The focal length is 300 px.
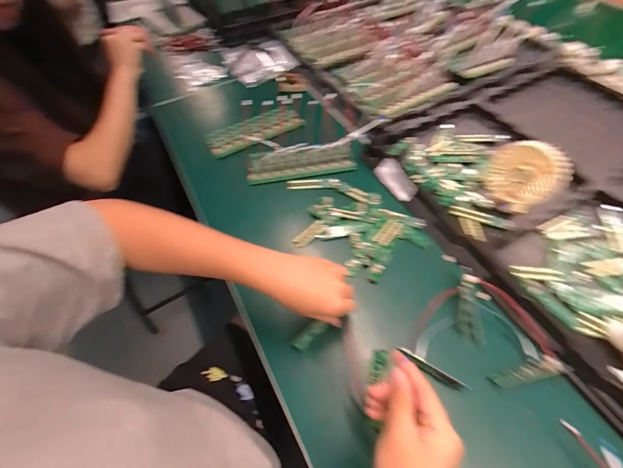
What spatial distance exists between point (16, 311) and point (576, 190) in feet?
2.346

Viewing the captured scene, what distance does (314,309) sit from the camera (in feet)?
1.050

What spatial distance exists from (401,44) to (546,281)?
1.834 feet

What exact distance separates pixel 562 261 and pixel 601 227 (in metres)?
0.093

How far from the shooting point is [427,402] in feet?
0.826

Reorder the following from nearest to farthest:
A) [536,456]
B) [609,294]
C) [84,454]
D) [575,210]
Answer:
1. [84,454]
2. [536,456]
3. [609,294]
4. [575,210]

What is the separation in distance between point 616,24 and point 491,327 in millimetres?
1388

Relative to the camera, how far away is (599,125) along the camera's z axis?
59.3 cm

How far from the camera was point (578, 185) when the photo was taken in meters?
0.479

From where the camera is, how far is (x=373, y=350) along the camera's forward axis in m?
0.383

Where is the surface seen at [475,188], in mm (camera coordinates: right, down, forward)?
(277, -77, 500)

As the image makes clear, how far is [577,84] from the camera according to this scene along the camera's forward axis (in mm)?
644

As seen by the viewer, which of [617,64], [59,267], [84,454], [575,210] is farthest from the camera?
[617,64]

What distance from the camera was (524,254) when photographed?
45.1 centimetres

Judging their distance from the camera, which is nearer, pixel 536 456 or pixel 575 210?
pixel 536 456

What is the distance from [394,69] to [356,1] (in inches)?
12.34

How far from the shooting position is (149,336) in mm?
1071

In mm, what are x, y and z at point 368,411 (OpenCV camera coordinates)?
(55, 172, 287)

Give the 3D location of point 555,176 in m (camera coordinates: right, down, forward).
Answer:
(0.336, -0.078, 0.407)

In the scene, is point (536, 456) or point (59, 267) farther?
point (536, 456)

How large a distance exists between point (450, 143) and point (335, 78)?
32.4 centimetres

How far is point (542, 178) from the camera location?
416 mm

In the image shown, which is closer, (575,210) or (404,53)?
(575,210)
